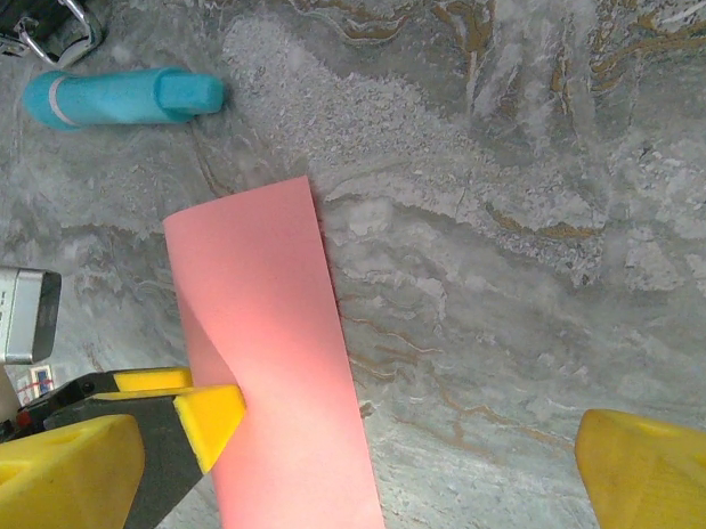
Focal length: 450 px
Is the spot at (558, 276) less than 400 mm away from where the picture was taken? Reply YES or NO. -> YES
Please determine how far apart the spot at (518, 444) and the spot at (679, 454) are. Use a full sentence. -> The distance from the spot at (518, 444) to the spot at (679, 454) is 100 mm.
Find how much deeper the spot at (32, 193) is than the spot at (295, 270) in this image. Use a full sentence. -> The extra depth of the spot at (32, 193) over the spot at (295, 270) is 267 mm.
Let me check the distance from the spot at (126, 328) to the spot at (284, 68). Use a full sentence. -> The actual distance between the spot at (126, 328) and the spot at (284, 68) is close to 252 mm.
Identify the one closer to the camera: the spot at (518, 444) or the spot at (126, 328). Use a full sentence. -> Measured from the camera, the closer of the spot at (518, 444) and the spot at (126, 328) is the spot at (518, 444).
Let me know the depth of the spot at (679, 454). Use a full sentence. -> The spot at (679, 454) has a depth from the camera of 69 mm.
